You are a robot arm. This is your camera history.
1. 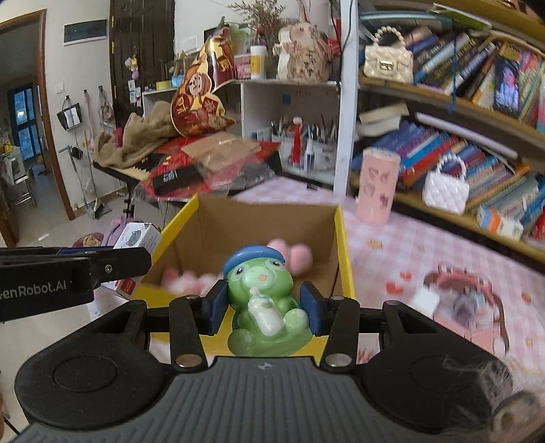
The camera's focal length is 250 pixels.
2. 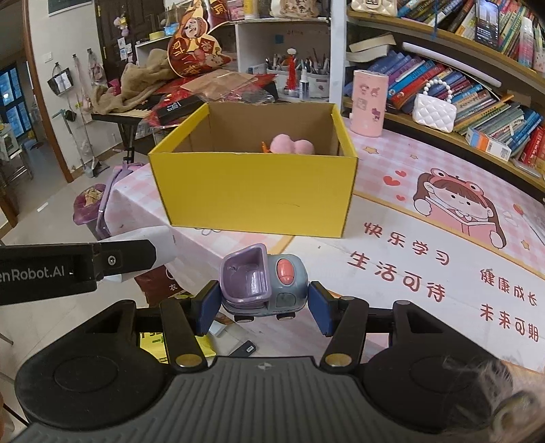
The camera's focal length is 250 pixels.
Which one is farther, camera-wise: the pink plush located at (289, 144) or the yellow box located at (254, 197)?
Looks like the pink plush.
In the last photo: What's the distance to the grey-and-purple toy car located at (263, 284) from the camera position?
Its depth is about 13.0 cm.
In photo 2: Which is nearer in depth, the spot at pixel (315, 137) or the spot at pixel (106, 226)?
That's the spot at pixel (315, 137).
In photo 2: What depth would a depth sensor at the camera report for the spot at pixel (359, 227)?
About 34.3 cm from the camera.
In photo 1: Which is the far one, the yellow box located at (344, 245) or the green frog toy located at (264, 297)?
The yellow box.
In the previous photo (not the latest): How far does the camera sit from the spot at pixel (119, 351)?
Around 5.4 cm.
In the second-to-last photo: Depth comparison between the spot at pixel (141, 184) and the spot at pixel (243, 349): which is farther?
The spot at pixel (141, 184) is deeper.
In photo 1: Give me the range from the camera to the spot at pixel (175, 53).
The spot at pixel (175, 53) sits about 126.2 cm away.
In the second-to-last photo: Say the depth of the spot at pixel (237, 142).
Looks like 81.0 cm.
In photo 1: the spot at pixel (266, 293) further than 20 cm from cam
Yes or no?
No.
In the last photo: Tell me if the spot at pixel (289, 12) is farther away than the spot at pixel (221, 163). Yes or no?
Yes.
